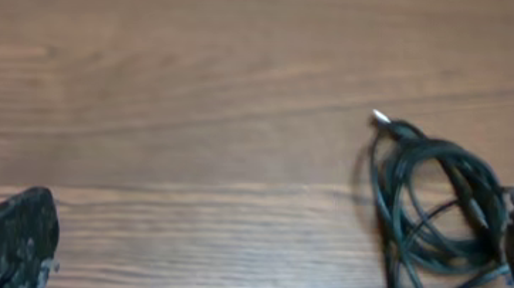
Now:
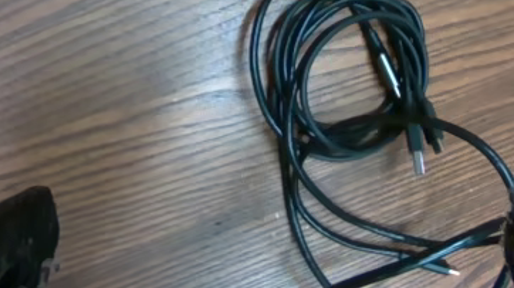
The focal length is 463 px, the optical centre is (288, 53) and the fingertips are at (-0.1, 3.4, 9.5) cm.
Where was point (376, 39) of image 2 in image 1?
[465, 189]
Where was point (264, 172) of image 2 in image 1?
[371, 266]
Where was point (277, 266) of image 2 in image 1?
out of view
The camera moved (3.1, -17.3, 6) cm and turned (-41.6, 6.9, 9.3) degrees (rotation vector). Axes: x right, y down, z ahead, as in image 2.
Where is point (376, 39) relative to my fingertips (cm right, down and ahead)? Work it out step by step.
In image 1: (465, 189)
Lens distortion: small
Without the rotation = (465, 189) rotated by (41.6, -6.9, -9.3) degrees = (404, -191)
Parallax in y = -191 - 39 = -230 px
Pixels from centre = -191 - 53 = -244 px
Depth = (focal length · move down - pixels from centre · move ahead) / parallax = (463 · (-17.3) - (-244) · 6) / (-230) = (-8009.9 - (-1464)) / (-230) = -6545.9 / (-230) = 28.5 cm
Right of the camera = (x - centre x) · depth / focal length = (376 - 288) · 28.5 / 463 = 5.4 cm
Down from the camera = (y - centre y) · depth / focal length = (39 - 53) · 28.5 / 463 = -0.9 cm
From the fingertips = (right, down, depth) - fingertips = (5.4, -0.9, 28.5) - (-0.1, 3.4, 9.5) = (5.5, -4.3, 19.0) cm
Between the fingers? no
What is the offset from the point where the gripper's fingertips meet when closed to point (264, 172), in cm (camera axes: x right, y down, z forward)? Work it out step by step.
In image 1: (371, 266)
Lens distortion: small
Without the rotation = (371, 266) rotated by (41.6, -6.9, -9.3) degrees = (314, -98)
Parallax in y = -98 - 172 = -270 px
Pixels from centre = -98 - 53 = -151 px
Depth = (focal length · move down - pixels from centre · move ahead) / parallax = (463 · (-17.3) - (-151) · 6) / (-270) = (-8009.9 - (-906)) / (-270) = -7103.9 / (-270) = 26.3 cm
Right of the camera = (x - centre x) · depth / focal length = (264 - 288) · 26.3 / 463 = -1.4 cm
Down from the camera = (y - centre y) · depth / focal length = (172 - 53) · 26.3 / 463 = 6.8 cm
From the fingertips = (right, down, depth) - fingertips = (-1.4, 6.8, 26.3) - (-0.1, 3.4, 9.5) = (-1.3, 3.4, 16.8) cm
Between the fingers? no
